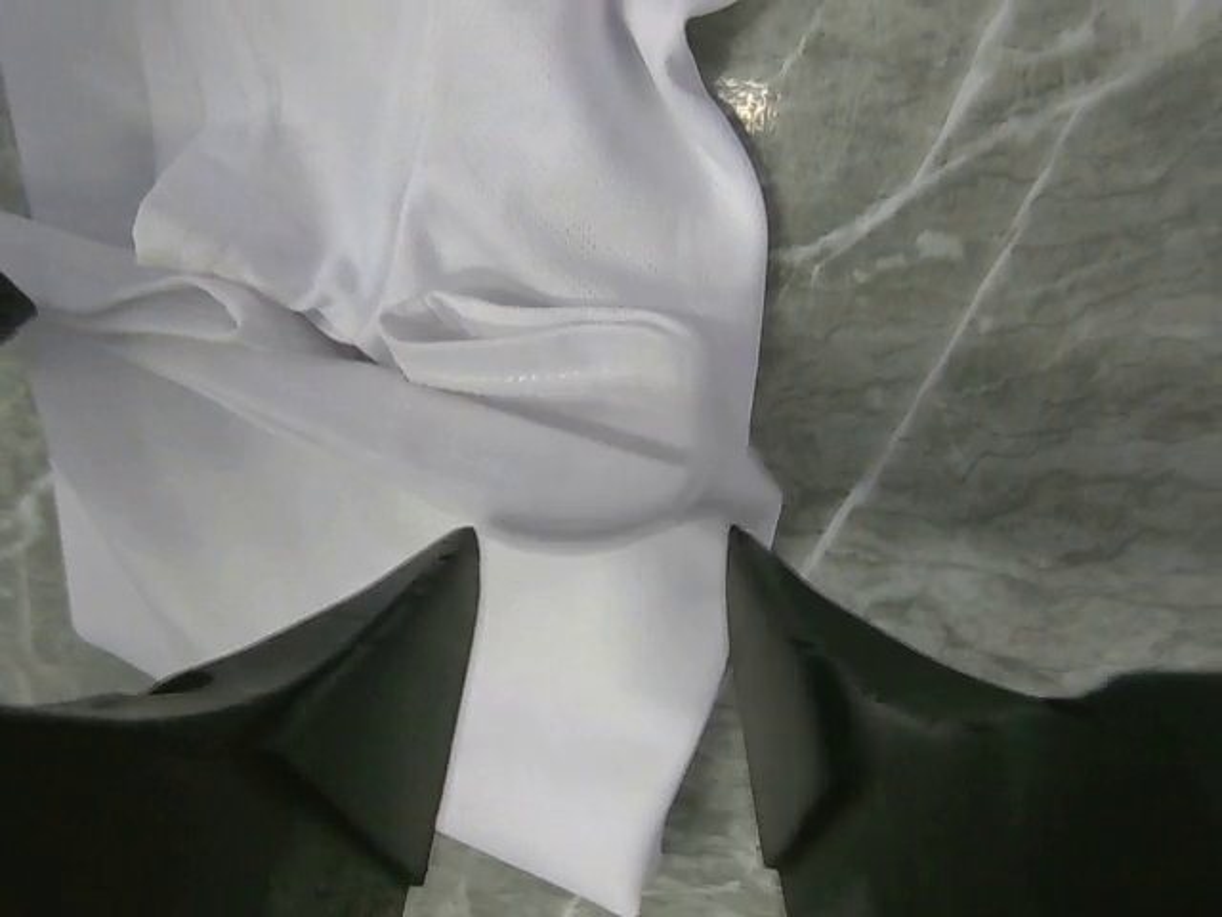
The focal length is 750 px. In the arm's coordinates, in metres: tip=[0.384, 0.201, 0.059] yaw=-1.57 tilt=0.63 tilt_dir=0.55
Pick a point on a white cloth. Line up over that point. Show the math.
White cloth: pixel (388, 272)
Where the gripper would land: (634, 510)
Gap right in the picture: about -0.057 m
Gap up in the picture: about 0.050 m
Picture right, in the arm's axes = (cos(yaw), sin(yaw)) = (cos(-1.57), sin(-1.57)) = (0.001, -1.000)
Picture up, in the arm's axes = (-sin(yaw), cos(yaw)) = (1.000, 0.001)
Move = gap right * picture right + gap up * picture up = -0.057 * (0.001, -1.000) + 0.050 * (1.000, 0.001) = (0.050, 0.057) m
Goal = tip + move = (0.384, 0.201) + (0.050, 0.057) = (0.434, 0.258) m
Distance to move = sqrt(0.050^2 + 0.057^2) = 0.076 m
Lined up to begin with (within 0.02 m)? 0.076 >= 0.02, so no
